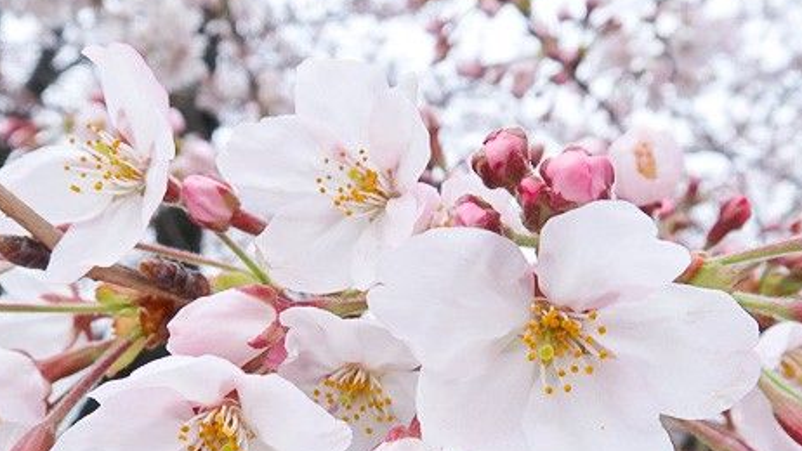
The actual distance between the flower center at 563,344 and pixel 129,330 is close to 4.5 cm.
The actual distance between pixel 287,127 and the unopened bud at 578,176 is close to 3.9 cm.
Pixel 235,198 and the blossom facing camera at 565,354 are 4.2 cm apart.
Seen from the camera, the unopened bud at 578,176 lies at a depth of 13.0 cm.
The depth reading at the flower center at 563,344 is 13.8 cm.
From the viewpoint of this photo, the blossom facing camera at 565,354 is 13.8 cm away.
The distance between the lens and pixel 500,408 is 13.4 cm.
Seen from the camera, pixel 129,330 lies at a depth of 14.6 cm.
